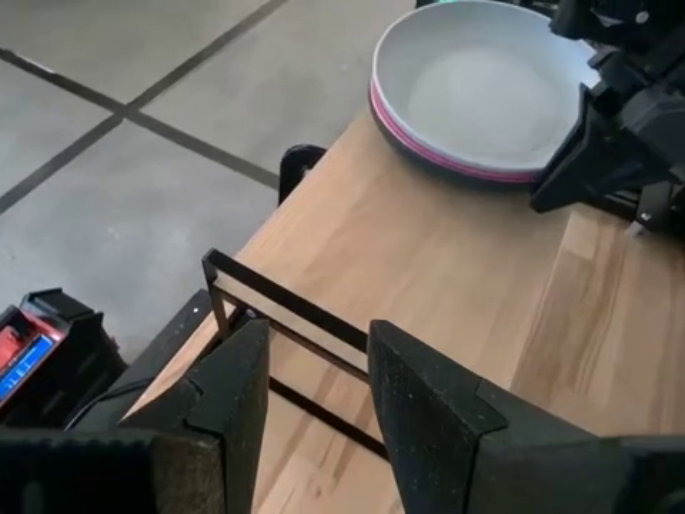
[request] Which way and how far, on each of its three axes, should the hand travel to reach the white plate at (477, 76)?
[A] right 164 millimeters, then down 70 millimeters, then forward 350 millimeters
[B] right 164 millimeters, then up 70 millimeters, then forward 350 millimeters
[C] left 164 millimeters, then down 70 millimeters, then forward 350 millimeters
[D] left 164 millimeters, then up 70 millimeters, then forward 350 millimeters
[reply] B
